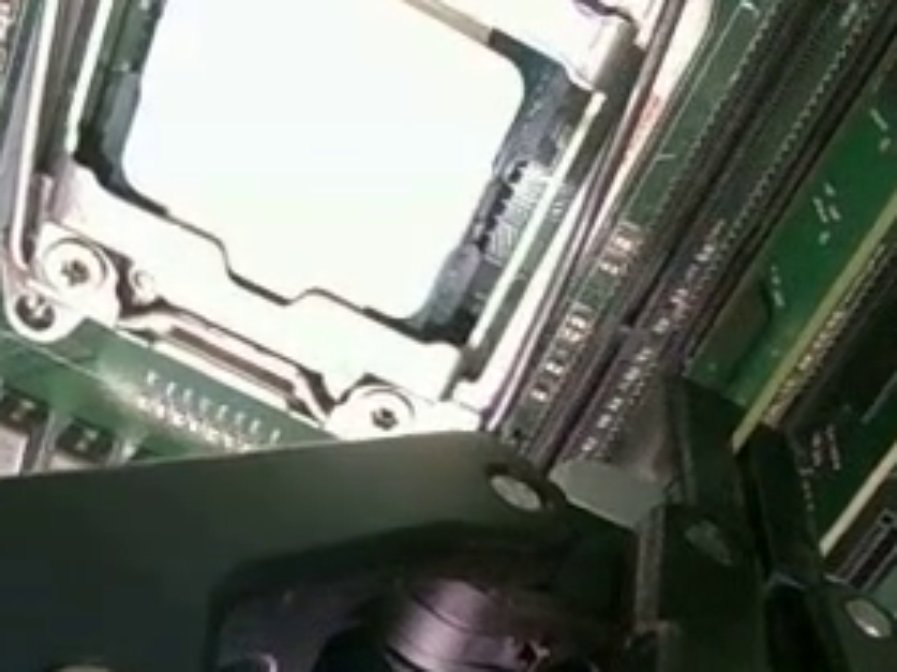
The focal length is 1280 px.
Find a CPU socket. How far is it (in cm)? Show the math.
Position in the image: (364, 49)
Endpoints: (33, 37), (645, 154)
Apparent size = sqrt((645 - 33)^2 + (154 - 37)^2) = 623 px
Actual size: about 7.9 cm
Depth = focal length * actual size / apparent size = 1280 * 7.9 / 623 = 16.2 cm
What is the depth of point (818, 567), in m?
0.136
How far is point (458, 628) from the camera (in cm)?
11.1
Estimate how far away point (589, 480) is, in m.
0.136
